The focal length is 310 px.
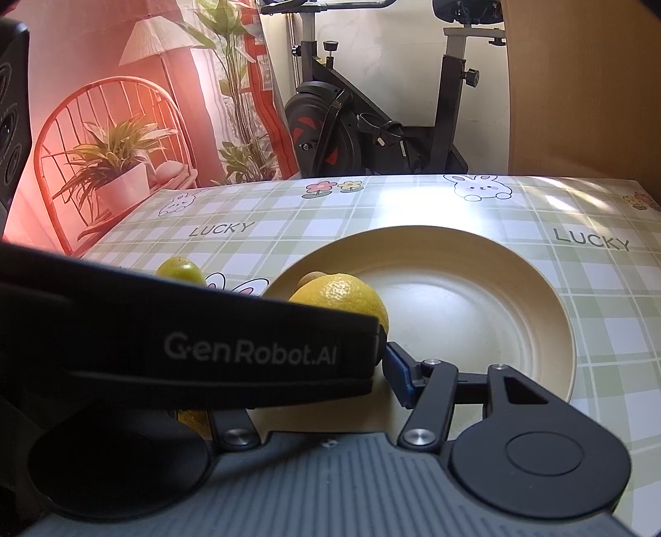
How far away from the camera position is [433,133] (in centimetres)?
86.0

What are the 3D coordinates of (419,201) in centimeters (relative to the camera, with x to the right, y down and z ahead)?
(9.5, -7.4, 30.6)

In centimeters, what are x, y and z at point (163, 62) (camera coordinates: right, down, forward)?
(-41.2, -52.6, 55.2)

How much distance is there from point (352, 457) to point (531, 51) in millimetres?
519

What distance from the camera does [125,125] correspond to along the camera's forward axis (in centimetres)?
53.8

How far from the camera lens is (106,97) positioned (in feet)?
1.553

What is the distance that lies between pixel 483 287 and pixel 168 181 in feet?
2.377

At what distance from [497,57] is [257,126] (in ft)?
2.918

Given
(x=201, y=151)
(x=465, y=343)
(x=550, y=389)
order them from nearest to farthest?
(x=550, y=389)
(x=465, y=343)
(x=201, y=151)

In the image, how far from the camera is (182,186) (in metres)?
0.703

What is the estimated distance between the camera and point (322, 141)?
3.668ft

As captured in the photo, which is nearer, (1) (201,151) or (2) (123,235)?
(2) (123,235)

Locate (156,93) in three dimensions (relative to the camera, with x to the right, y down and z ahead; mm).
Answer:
(-420, -437, 571)

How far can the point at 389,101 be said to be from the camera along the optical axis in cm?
113.5

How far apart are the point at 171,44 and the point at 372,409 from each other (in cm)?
88.0

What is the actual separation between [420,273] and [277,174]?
0.990 m

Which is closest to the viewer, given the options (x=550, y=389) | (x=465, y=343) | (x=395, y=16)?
(x=550, y=389)

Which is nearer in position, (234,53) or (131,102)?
(131,102)

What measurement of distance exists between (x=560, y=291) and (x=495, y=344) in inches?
3.09

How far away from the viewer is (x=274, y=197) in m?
0.387

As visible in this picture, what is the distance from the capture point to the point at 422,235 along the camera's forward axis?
21.9 centimetres

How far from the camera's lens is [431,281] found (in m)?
0.208

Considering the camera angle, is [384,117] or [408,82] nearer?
[384,117]
